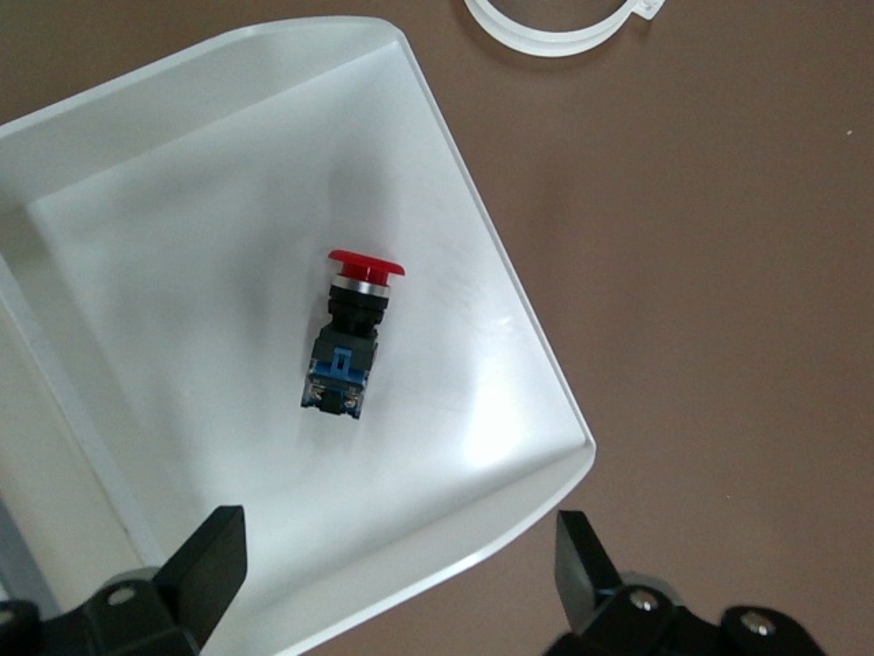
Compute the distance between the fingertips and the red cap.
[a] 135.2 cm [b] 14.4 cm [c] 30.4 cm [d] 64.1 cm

b

